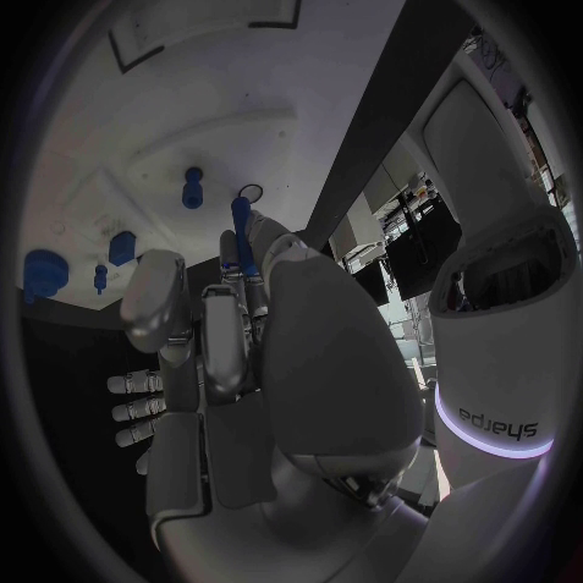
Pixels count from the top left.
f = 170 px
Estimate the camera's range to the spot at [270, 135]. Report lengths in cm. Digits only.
8.9
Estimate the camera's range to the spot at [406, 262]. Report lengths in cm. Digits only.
97.7
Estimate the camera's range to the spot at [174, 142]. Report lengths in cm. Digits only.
6.4
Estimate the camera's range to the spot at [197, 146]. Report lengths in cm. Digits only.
7.3
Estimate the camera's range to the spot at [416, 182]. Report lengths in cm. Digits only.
66.7
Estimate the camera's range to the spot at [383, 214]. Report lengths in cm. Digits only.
101.4
